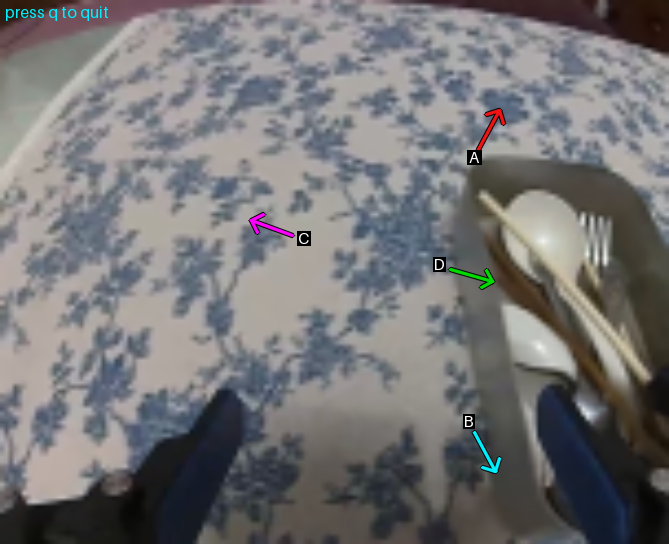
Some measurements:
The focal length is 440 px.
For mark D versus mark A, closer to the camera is mark D.
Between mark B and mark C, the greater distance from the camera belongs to mark C.
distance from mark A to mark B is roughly 31.6 centimetres
